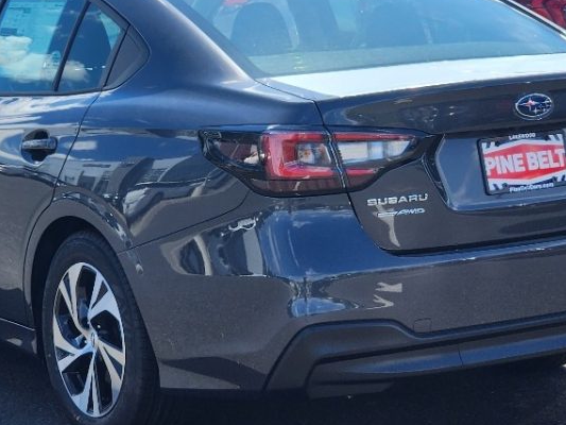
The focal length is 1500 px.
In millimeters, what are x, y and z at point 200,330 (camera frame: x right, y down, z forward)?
(-239, 342, 4346)

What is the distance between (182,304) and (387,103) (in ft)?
2.73

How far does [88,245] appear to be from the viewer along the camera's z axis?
475cm

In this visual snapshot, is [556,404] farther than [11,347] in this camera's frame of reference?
No

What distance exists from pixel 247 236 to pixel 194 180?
0.26 metres

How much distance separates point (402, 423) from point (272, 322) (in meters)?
1.04

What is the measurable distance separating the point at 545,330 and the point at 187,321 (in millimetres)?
1033

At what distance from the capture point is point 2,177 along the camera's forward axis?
16.9ft

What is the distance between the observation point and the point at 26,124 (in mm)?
5094

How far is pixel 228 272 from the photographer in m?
4.23

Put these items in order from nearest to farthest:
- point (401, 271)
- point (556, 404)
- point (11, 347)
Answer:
point (401, 271), point (556, 404), point (11, 347)

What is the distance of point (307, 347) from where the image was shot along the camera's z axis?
413 centimetres

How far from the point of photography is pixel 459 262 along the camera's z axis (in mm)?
4210

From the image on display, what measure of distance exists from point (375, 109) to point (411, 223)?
33cm

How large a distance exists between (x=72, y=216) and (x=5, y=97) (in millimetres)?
749

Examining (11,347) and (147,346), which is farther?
(11,347)

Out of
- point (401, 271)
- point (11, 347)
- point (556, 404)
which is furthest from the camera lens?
point (11, 347)

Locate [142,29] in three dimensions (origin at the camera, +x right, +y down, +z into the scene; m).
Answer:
(-0.45, -0.59, 4.82)

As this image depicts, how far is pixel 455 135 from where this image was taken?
13.9 ft

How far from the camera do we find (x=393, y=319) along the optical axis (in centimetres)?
416

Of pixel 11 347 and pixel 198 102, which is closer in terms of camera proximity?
pixel 198 102

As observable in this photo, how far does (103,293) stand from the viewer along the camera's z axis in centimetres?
475

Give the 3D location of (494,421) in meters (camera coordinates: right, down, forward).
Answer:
(0.70, 0.69, 5.01)
